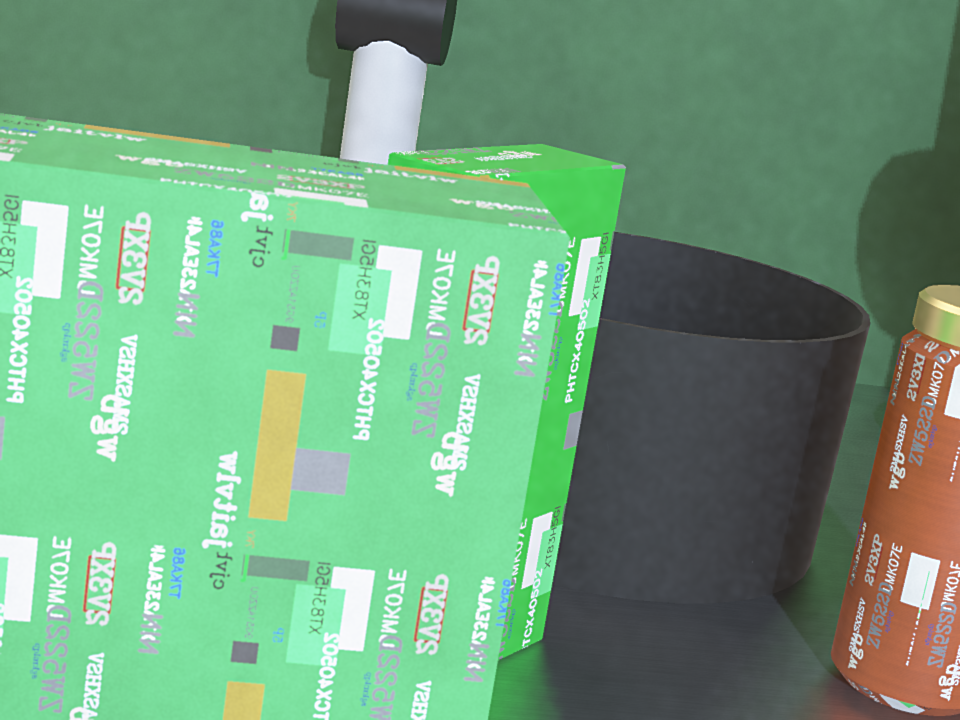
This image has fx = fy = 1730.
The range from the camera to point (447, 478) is 39.4 cm.
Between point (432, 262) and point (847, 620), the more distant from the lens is point (847, 620).
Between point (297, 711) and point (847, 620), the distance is 31.4 cm.
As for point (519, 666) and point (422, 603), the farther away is point (519, 666).
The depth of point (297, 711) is 40.6 cm.
